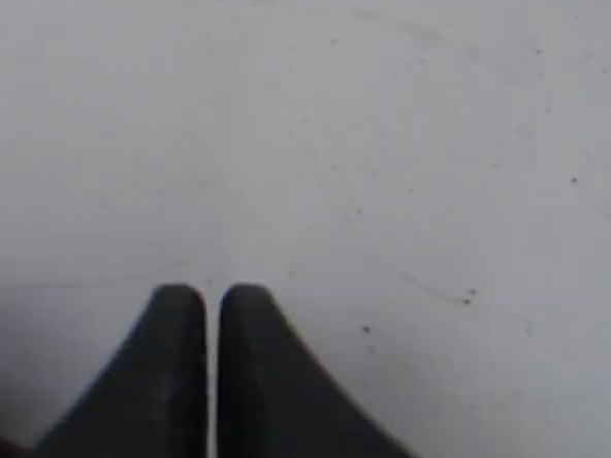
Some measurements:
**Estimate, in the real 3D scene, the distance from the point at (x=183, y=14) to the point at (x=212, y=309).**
Around 4.2 cm, point to point.

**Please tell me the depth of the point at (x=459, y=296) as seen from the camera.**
Looks like 14.3 cm.

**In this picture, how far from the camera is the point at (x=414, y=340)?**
I'd estimate 14.3 cm.

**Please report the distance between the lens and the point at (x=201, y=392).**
Somewhere near 10.2 cm.

